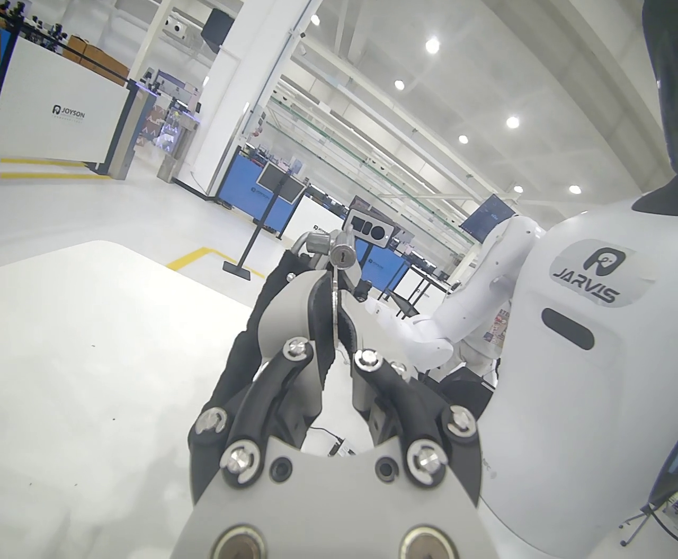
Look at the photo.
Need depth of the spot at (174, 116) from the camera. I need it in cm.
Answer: approximately 367.2 cm
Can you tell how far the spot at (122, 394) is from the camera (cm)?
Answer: approximately 33.9 cm
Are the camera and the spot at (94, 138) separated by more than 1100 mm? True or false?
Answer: true
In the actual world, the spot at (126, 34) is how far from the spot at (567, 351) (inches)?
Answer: approximately 296.2 in
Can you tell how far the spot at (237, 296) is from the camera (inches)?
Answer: approximately 90.4 in
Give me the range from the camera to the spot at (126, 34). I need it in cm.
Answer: approximately 417.2 cm
